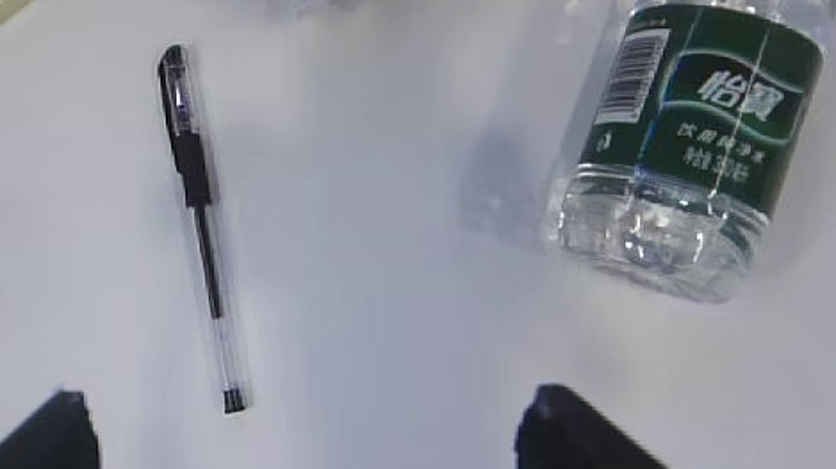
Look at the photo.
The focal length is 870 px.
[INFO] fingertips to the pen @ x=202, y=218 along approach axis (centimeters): 23
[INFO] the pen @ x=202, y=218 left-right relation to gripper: left
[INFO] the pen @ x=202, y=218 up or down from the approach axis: down
